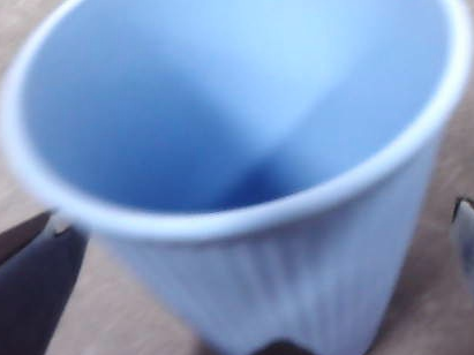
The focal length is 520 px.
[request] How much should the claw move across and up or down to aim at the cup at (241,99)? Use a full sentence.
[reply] To line the gripper up with the cup at (241,99), it should move 0.009m to the left and 0.021m up.
